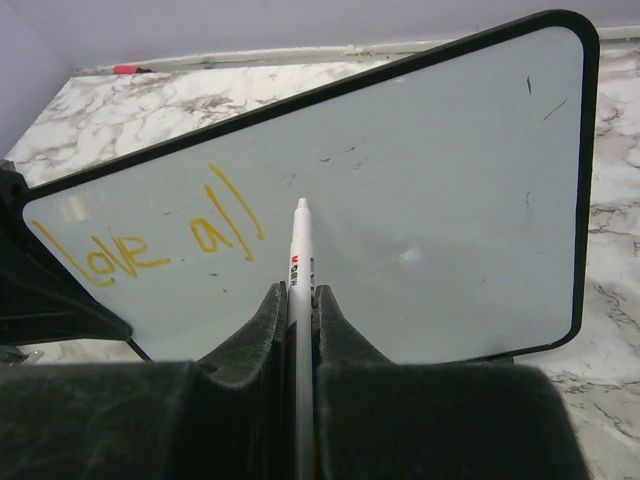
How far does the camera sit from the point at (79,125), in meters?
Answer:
Approximately 0.657m
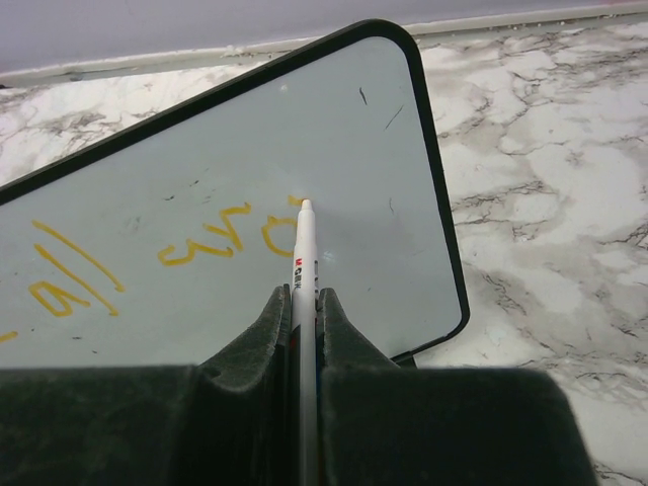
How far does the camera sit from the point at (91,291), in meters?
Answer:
Approximately 0.186m
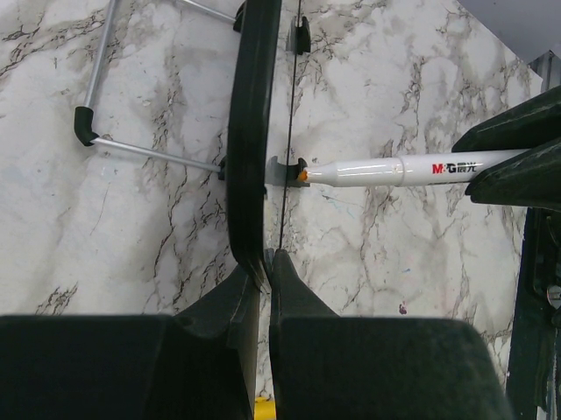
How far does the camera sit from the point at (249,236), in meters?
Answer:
Approximately 0.074m
